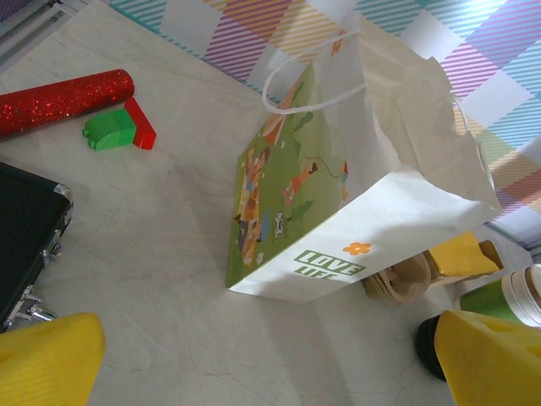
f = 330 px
Would pushing the green block at (110, 130) to the left, as seen from the camera, move it toward the red glitter tube?
a. yes
b. no
a. yes
Of the two ends of the x-interval covering the green block at (110, 130) and the red glitter tube, which, right or left, is set by the green block at (110, 130)?
a. right
b. left
a. right
